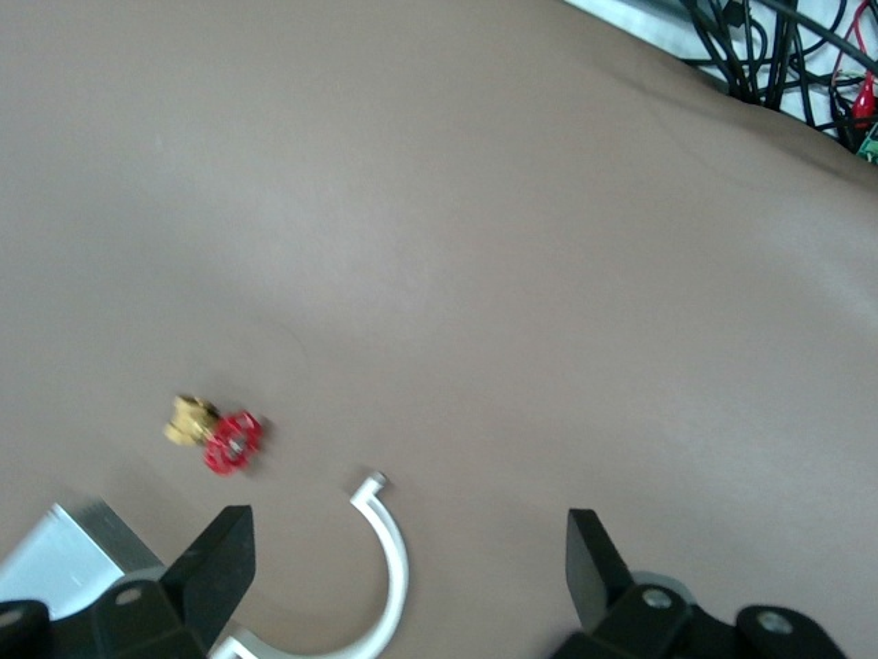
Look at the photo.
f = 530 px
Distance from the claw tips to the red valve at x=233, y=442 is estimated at 0.293 meters.
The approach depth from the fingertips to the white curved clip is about 0.245 meters.
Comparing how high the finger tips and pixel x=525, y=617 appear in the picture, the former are higher.
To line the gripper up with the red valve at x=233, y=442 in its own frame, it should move 0.153 meters to the left and 0.043 meters down.
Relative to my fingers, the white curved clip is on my left.
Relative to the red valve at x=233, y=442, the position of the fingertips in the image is lower.
